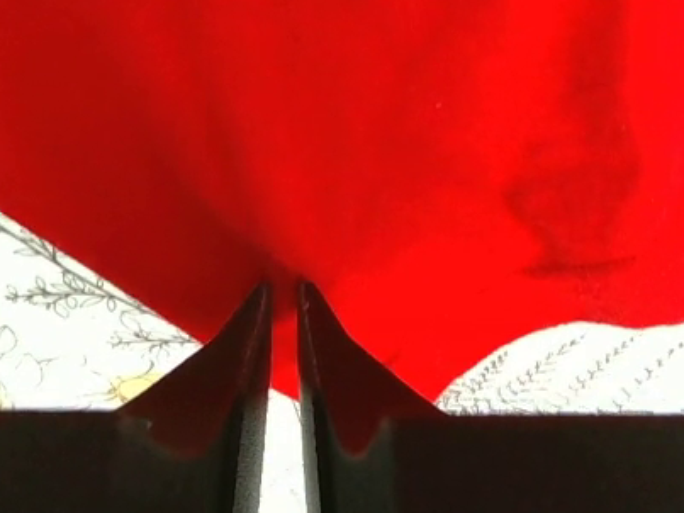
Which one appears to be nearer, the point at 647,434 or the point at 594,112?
the point at 647,434

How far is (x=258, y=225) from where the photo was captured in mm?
134

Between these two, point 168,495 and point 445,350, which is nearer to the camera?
point 168,495

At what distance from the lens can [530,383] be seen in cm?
20.2

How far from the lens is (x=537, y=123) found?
0.131m

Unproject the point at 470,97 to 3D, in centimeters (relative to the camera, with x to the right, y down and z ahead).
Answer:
(2.4, -3.0, 12.5)

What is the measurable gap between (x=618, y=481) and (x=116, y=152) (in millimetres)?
104

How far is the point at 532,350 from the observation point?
0.189 metres

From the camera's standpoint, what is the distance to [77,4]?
0.097 meters

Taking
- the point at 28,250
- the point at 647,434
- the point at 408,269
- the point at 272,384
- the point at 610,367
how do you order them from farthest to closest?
the point at 610,367 > the point at 272,384 > the point at 408,269 > the point at 28,250 > the point at 647,434

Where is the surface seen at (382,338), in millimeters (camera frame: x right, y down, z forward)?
(10, 20, 167)

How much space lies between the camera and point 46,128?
4.34 inches

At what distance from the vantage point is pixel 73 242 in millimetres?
129

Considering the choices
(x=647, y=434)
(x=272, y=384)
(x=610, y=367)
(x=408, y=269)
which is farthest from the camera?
(x=610, y=367)

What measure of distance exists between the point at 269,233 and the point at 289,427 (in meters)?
0.078

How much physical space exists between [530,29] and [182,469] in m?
0.094

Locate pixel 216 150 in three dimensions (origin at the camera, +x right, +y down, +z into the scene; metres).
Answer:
(-0.023, -0.020, 0.120)

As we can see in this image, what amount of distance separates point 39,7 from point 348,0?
0.160 ft

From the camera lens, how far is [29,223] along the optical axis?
0.123 m

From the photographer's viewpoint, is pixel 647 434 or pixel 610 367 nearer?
pixel 647 434

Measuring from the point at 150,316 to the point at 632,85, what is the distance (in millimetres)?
110

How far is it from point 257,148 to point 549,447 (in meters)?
0.096

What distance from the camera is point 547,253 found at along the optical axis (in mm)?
153
